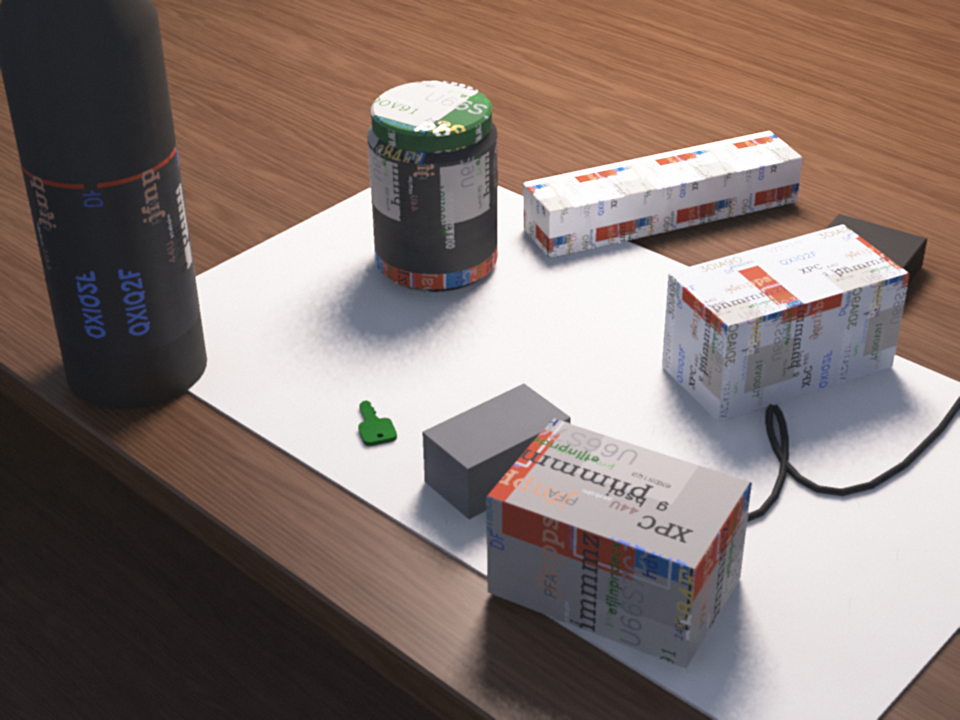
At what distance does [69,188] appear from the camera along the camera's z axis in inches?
32.57

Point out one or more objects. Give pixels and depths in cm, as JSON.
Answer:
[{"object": "key", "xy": [375, 427], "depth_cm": 89.1}, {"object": "jar", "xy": [434, 185], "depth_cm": 96.4}]

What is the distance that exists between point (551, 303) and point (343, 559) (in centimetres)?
27.4

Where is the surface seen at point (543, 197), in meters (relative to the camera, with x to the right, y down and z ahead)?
(0.044, -0.113, 1.045)

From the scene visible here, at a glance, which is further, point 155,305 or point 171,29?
point 171,29

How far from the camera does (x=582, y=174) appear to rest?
1072 millimetres

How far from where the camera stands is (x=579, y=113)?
1242 mm

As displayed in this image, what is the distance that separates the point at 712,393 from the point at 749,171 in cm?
24.8

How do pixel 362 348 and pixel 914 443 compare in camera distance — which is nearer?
pixel 914 443

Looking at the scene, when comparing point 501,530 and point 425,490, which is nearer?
point 501,530

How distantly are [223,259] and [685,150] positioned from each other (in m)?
0.344

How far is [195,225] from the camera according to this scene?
3.608 ft

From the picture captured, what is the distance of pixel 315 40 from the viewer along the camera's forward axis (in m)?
1.371

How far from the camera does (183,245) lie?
88.8 cm

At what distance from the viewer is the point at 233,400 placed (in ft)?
3.021

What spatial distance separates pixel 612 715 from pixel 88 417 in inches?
15.11

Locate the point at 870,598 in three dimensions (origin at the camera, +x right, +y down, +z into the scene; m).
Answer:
(0.202, 0.123, 0.775)

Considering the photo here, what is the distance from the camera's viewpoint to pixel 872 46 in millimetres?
1345
